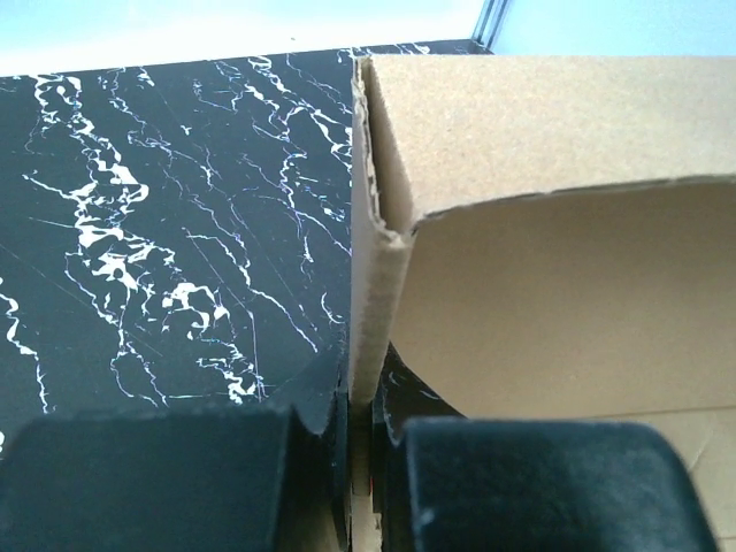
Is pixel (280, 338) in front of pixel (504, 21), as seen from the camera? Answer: Yes
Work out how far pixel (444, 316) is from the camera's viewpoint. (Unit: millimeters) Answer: 159
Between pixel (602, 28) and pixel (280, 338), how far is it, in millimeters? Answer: 638
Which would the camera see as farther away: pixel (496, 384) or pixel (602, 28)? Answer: pixel (602, 28)
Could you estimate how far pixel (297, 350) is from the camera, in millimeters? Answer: 281
